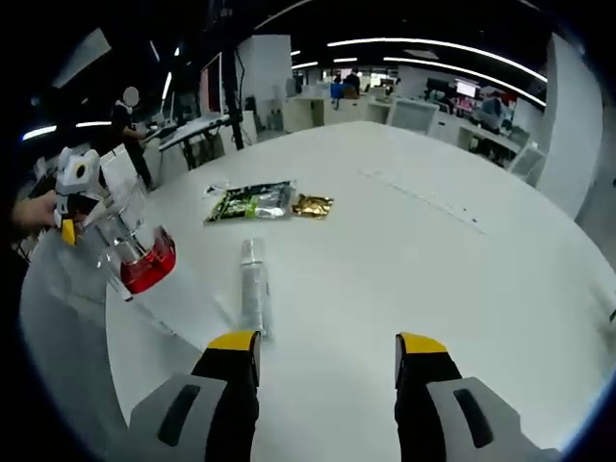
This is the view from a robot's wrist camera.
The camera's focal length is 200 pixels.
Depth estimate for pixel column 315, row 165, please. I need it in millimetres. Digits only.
472

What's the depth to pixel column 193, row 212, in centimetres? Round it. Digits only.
35

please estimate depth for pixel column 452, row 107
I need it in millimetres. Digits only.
2254

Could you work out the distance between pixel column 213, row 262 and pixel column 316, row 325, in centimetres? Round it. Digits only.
16

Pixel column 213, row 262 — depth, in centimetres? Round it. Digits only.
25

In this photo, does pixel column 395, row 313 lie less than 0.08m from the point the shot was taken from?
no

